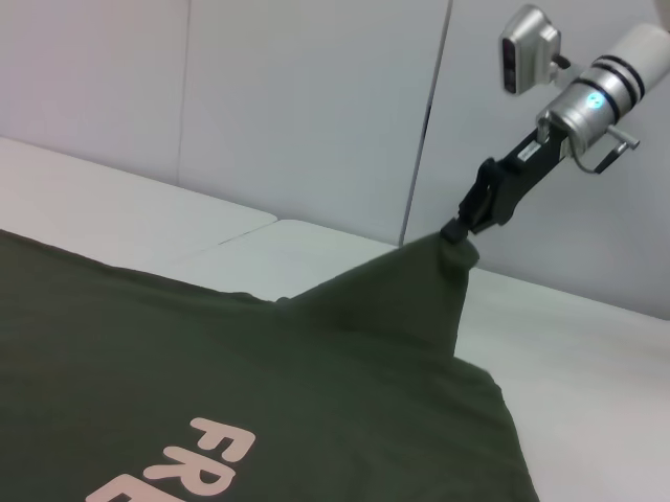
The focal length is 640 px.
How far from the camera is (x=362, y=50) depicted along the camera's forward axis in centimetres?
81.6

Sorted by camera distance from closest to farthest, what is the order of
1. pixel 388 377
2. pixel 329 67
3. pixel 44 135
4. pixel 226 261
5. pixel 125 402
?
1. pixel 125 402
2. pixel 388 377
3. pixel 226 261
4. pixel 329 67
5. pixel 44 135

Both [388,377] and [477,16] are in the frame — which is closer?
[388,377]

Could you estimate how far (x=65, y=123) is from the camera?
101.8cm

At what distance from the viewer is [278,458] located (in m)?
0.401

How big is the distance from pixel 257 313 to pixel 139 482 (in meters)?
0.237

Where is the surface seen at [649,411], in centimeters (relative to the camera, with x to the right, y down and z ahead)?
(26.8, 13.1, 53.8)

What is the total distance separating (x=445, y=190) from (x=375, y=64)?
0.184 m

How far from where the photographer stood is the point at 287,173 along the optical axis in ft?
2.958

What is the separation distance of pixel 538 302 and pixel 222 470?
1.581ft

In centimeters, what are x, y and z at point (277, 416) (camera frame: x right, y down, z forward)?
(-3.4, 11.2, 44.2)

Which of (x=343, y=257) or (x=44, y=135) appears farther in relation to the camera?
(x=44, y=135)

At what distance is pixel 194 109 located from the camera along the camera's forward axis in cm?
93.1

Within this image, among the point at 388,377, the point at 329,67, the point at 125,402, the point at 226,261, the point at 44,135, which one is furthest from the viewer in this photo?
the point at 44,135

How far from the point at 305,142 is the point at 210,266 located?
0.881 feet

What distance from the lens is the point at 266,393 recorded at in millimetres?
466

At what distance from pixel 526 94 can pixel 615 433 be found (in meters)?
0.420

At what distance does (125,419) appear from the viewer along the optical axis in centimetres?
41.4

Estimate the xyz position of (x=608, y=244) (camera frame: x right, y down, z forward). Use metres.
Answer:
(0.336, -0.013, 0.770)

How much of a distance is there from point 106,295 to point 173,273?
0.293 feet

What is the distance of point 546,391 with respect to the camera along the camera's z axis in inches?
21.33

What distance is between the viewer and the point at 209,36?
0.891 meters

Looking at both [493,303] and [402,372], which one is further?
[493,303]
